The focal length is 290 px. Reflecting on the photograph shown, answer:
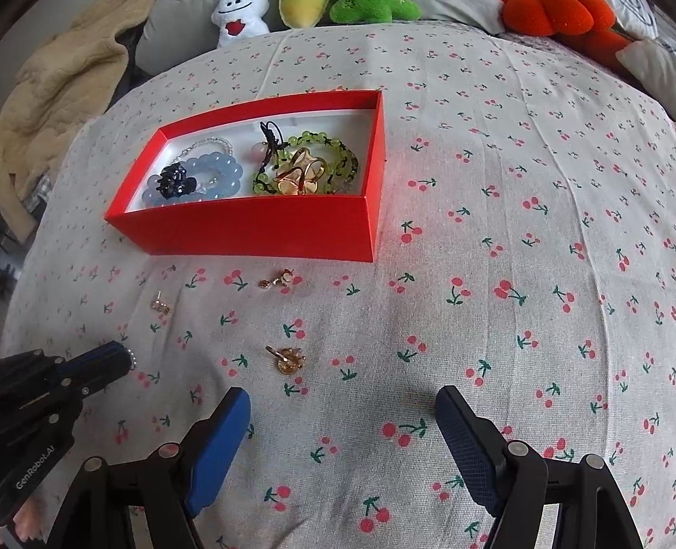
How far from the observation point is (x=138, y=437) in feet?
0.411

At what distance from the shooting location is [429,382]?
0.391ft

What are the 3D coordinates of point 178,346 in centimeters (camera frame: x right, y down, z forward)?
(-9.5, 4.0, 15.3)

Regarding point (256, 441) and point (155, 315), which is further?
point (155, 315)

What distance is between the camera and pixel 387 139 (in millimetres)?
205

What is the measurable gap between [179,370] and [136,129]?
41.1 cm

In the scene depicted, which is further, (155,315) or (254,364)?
(155,315)

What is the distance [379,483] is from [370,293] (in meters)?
0.093

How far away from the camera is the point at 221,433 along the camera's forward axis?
80mm

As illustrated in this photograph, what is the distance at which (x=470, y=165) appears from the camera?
7.22 inches

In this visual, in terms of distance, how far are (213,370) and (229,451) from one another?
0.065 m

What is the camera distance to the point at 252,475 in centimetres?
11.0

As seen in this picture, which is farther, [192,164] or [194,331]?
[192,164]

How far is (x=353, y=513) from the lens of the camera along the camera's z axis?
0.312 ft

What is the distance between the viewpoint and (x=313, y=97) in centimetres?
16.3

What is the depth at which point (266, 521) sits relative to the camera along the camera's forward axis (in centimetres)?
9.6

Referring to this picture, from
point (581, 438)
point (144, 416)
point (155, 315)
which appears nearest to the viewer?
point (581, 438)

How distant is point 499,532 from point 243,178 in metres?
0.193

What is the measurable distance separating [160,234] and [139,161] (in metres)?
0.073

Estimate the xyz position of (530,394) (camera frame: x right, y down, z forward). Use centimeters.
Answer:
(9.0, 5.3, 10.7)

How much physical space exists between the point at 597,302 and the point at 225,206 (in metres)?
0.208

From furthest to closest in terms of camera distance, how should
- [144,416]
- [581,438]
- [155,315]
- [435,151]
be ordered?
[435,151] > [155,315] > [144,416] > [581,438]

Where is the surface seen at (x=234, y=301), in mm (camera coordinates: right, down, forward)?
(-60, 15, 163)
